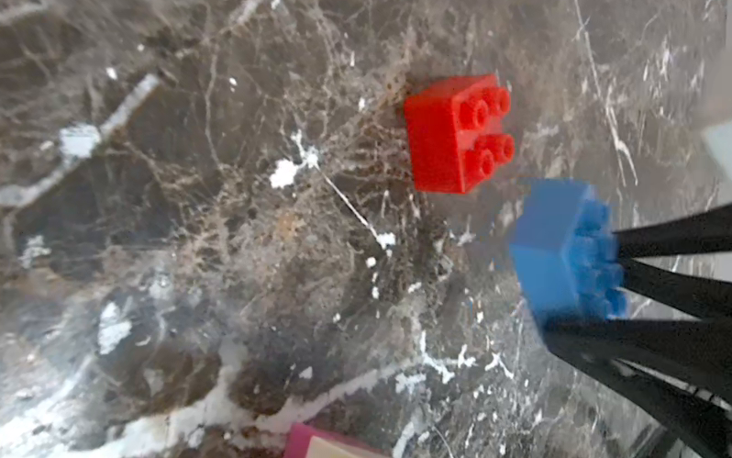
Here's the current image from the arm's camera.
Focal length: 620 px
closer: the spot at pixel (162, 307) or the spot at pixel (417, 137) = spot at pixel (162, 307)
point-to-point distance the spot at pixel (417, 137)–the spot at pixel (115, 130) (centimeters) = 11.7
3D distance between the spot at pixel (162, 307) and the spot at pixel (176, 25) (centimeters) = 6.3
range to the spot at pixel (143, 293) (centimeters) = 13.7
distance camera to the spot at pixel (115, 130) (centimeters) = 12.6
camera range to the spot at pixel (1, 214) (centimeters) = 10.7
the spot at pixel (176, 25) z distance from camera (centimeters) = 13.6
